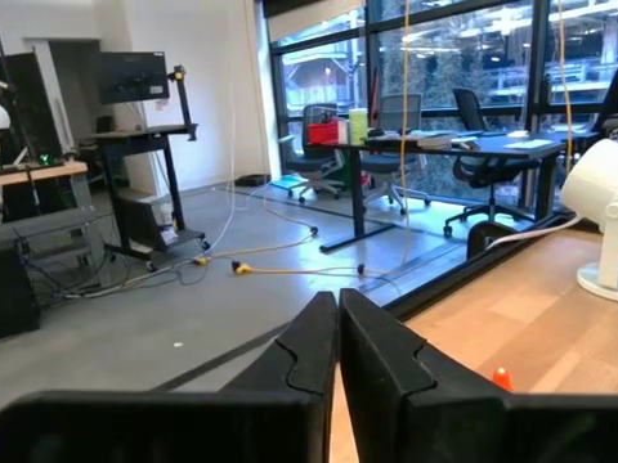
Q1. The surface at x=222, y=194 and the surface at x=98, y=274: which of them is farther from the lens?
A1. The surface at x=222, y=194

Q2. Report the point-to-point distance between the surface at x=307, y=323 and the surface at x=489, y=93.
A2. 374 cm

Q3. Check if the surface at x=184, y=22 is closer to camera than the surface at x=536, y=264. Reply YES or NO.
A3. NO

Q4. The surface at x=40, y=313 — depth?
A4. 251 cm

